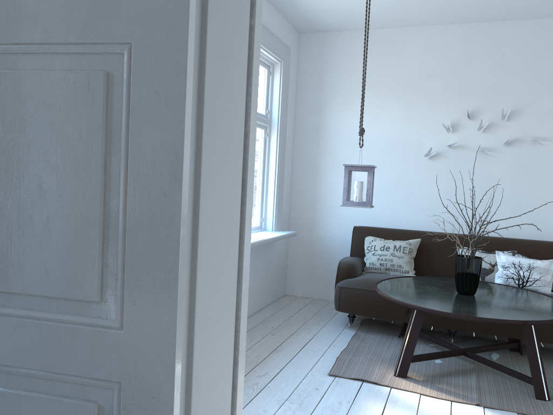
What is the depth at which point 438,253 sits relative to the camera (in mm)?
4420

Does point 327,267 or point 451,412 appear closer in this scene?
point 451,412

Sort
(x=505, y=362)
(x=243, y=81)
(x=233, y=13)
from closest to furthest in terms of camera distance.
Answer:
(x=233, y=13) → (x=243, y=81) → (x=505, y=362)

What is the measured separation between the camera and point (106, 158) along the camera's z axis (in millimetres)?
1019

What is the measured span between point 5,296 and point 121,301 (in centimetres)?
29

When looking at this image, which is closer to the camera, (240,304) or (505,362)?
(240,304)

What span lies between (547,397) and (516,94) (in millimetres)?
2733

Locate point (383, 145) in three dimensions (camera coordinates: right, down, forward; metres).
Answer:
(1.07, -0.72, 4.82)

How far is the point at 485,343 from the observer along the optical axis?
3.90m

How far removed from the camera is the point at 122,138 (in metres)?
1.00

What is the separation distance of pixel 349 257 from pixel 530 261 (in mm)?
1516

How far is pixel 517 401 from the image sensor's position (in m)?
2.84

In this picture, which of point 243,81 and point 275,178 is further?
point 275,178

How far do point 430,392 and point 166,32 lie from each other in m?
2.67

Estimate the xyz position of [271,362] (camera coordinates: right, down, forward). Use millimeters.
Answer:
(-31, 994, 3251)

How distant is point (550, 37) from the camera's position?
4269mm

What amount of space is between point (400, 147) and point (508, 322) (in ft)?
7.86

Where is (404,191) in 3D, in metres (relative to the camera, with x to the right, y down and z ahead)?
(1.27, -0.25, 4.77)

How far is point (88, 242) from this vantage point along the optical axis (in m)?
1.03

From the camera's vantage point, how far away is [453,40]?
4549 mm

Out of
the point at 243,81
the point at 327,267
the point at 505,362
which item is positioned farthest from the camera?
the point at 327,267

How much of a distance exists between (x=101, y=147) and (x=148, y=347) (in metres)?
0.43

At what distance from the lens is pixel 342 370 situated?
124 inches
